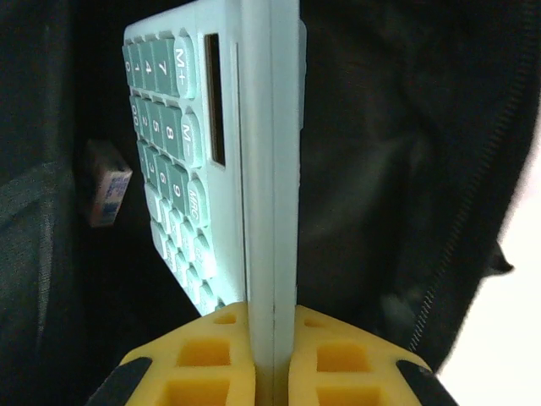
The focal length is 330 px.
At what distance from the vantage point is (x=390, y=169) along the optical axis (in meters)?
0.229

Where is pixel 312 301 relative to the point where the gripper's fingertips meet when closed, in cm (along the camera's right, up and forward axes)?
(3.3, -4.2, 16.0)

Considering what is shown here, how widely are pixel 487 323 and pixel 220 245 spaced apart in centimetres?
23.6

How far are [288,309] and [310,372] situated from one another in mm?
12

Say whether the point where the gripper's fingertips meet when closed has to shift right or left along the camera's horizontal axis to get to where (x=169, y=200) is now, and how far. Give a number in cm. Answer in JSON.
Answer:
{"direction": "left", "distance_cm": 4.7}

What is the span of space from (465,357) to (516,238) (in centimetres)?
10.3

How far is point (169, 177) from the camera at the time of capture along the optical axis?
0.139 meters

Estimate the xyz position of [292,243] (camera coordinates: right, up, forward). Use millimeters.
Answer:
(5, -8, 62)

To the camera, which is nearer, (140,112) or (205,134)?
(205,134)

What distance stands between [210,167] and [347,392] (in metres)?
0.066

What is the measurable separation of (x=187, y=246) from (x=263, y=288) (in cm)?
8.0

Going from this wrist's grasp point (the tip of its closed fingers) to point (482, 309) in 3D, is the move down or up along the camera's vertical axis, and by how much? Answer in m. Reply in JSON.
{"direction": "down", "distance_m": 0.044}

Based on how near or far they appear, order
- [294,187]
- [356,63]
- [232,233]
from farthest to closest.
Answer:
[356,63], [232,233], [294,187]

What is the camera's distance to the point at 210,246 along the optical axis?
114mm

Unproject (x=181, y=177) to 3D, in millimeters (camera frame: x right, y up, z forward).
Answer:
(-32, 9, 121)

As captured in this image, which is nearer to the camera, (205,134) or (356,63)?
(205,134)

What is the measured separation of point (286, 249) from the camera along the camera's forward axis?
0.062 m

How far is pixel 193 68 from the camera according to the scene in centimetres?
9.3

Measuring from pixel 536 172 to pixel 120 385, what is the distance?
24.7 cm

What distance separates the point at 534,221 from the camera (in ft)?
0.691

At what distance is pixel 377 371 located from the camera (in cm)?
6.1

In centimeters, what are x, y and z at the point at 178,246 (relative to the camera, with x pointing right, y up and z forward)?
(-4.1, -2.1, 15.2)

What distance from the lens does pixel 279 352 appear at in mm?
65

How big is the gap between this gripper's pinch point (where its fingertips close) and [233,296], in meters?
0.015

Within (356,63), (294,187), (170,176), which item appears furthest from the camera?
(356,63)

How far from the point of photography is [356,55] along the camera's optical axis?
0.215 m

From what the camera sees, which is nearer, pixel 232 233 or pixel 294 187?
pixel 294 187
